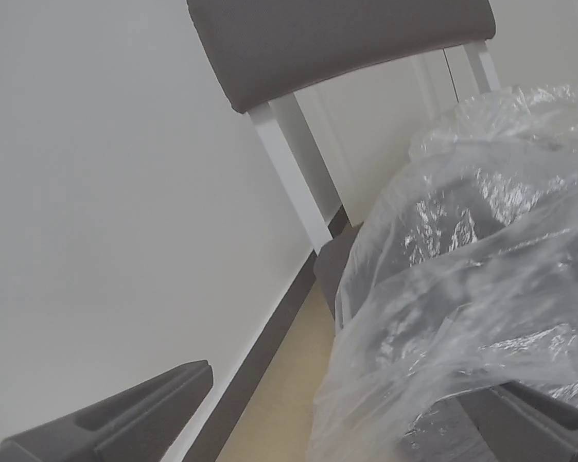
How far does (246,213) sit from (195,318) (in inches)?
13.51

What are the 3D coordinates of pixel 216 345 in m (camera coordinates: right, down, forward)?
(-0.194, 0.297, 0.661)

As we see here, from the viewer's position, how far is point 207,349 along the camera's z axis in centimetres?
63.7

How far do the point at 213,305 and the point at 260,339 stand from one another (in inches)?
7.63

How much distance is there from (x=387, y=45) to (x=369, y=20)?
0.034 m

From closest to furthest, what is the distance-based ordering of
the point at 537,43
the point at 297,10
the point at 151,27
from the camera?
the point at 297,10
the point at 537,43
the point at 151,27

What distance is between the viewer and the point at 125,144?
550mm

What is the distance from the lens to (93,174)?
1.610 ft

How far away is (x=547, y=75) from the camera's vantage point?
35.7cm

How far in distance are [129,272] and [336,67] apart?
1.771ft

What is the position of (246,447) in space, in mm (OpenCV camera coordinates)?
(-123, 536, 553)

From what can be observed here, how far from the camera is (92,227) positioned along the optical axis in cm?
47.9

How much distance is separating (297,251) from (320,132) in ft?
1.463

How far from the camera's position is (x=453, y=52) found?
0.446 meters

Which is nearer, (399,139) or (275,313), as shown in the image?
(399,139)

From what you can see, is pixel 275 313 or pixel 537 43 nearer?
pixel 537 43

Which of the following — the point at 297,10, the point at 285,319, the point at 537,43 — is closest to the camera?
the point at 297,10

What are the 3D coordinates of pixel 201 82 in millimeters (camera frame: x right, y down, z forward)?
(-271, -442, 733)

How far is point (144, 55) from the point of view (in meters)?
0.589

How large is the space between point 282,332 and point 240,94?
75.4 cm

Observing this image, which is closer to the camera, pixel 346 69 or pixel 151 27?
pixel 346 69

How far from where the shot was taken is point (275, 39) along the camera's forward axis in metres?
0.233

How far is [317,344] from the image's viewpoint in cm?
75.0
